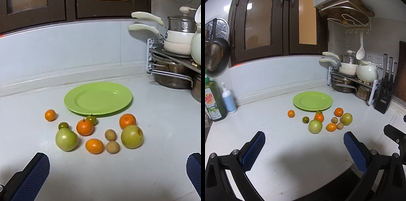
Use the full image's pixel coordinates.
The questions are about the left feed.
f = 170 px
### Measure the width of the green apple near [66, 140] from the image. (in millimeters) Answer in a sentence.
To grasp the green apple near [66, 140], the gripper must open about 51 mm.

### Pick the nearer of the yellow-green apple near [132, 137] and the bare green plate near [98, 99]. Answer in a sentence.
Of the yellow-green apple near [132, 137] and the bare green plate near [98, 99], the one in front from the camera's view is the yellow-green apple.

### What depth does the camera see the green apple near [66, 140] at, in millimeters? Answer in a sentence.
In camera coordinates, the green apple near [66, 140] has a depth of 328 mm.

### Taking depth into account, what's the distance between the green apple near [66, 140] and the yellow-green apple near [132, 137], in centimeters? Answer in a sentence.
distance from the green apple near [66, 140] to the yellow-green apple near [132, 137] is roughly 13.6 cm

